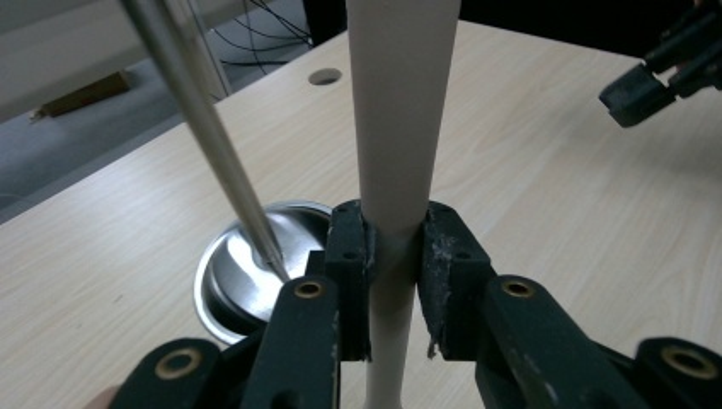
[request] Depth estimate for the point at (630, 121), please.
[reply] 31.1 cm
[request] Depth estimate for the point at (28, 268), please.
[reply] 35.4 cm
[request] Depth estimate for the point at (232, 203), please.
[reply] 25.5 cm
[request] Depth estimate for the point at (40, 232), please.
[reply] 38.6 cm
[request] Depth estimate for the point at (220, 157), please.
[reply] 22.2 cm
